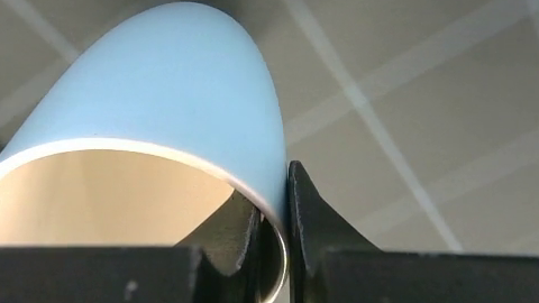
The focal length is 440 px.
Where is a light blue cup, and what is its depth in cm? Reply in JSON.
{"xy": [162, 120], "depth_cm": 10.0}
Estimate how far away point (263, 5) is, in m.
0.22
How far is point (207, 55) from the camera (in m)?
0.13
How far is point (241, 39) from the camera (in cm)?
16.0
